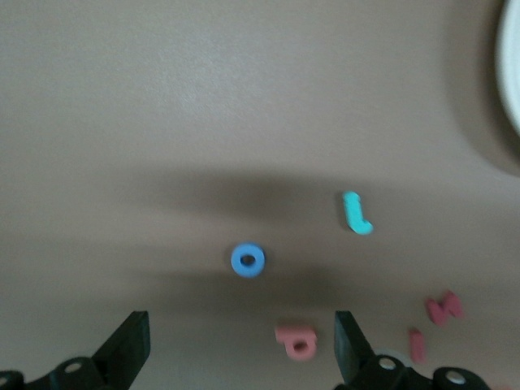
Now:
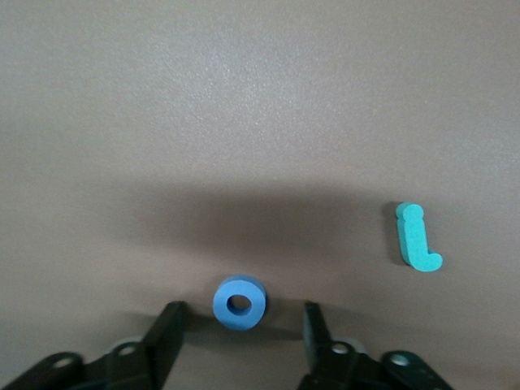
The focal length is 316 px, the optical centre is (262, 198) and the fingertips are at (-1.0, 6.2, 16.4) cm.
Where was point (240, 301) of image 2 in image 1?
[248, 258]
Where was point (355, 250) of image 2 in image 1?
[318, 222]
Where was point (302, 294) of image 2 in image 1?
[287, 253]
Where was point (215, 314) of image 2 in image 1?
[233, 268]
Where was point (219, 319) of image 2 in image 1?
[236, 272]
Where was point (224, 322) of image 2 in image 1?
[240, 273]
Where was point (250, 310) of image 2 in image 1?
[255, 264]
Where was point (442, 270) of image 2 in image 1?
[373, 233]
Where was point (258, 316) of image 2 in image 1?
[261, 267]
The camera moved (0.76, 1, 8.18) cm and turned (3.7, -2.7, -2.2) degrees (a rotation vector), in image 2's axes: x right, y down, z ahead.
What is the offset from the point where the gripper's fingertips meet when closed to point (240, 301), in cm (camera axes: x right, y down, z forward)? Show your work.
In image 1: (248, 258)
Lens distortion: small
Without the rotation = (248, 258) rotated by (-3.7, 2.7, 2.2) degrees = (260, 279)
Disparity in y = 279 − 301 = -22 px
Pixels from centre = 279 − 198 = 81 px
Depth = (focal length × move down − pixels from centre × move ahead) ÷ disparity = (316 × 1 − 81 × 8.18) ÷ (-22) = (316 − 662.58) ÷ (-22) = -346.58 ÷ (-22) = 15.8 cm
Right of the camera = (x − centre x) × depth ÷ focal length = (240 − 262) × 15.8 ÷ 316 = -1.1 cm
Down from the camera = (y − centre y) × depth ÷ focal length = (301 − 198) × 15.8 ÷ 316 = 5.2 cm
Offset = (right, down, depth) − fingertips = (-1.1, 5.2, 15.8) − (-1.0, 6.2, 16.4) = (-0.1, -1.0, -0.6) cm
Between the fingers? maybe
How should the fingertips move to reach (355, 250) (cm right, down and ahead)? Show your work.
In image 1: (318, 222)
Lens distortion: small
Without the rotation = (318, 222) rotated by (-3.7, 2.7, 2.2) degrees = (333, 245)
Disparity in x = 333 − 355 = -22 px
Pixels from centre = 333 − 262 = 71 px
Depth = (focal length × move right − pixels from centre × move ahead) ÷ disparity = (316 × 0.76 − 71 × 8.18) ÷ (-22) = (240.16 − 580.78) ÷ (-22) = -340.62 ÷ (-22) = 15.5 cm
Right of the camera = (x − centre x) × depth ÷ focal length = (355 − 262) × 15.5 ÷ 316 = 4.6 cm
Down from the camera = (y − centre y) × depth ÷ focal length = (250 − 198) × 15.5 ÷ 316 = 2.6 cm
Offset = (right, down, depth) − fingertips = (4.6, 2.6, 15.5) − (-1.0, 6.2, 16.4) = (5.6, -3.6, -0.9) cm
Between the fingers? no
